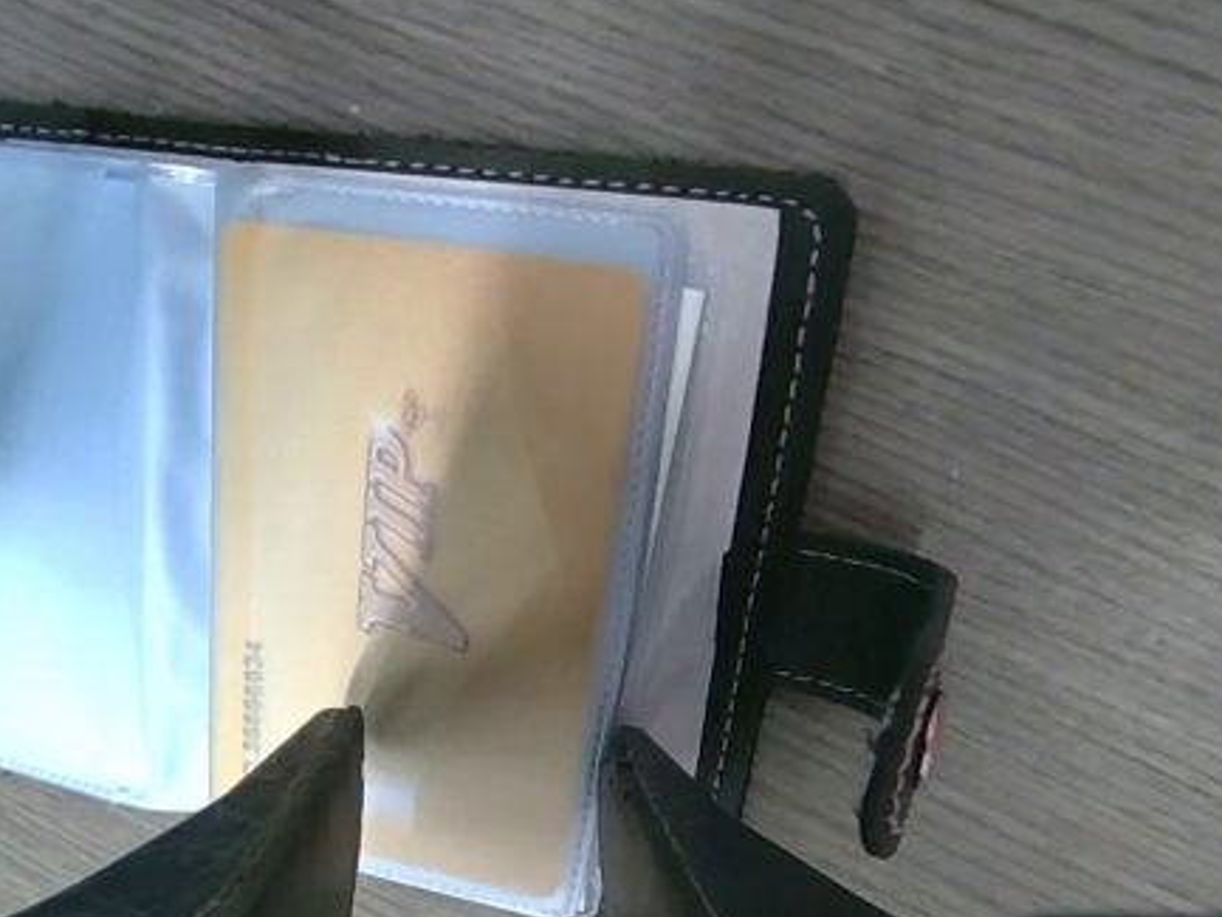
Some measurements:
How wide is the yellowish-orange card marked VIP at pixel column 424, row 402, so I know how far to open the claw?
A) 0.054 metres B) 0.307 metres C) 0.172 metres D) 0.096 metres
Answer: A
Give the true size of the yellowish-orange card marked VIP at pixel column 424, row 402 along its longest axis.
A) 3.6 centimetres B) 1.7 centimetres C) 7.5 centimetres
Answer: C
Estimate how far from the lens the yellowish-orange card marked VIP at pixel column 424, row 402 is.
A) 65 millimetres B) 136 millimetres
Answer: B
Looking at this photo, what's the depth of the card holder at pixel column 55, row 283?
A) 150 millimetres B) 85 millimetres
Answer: A
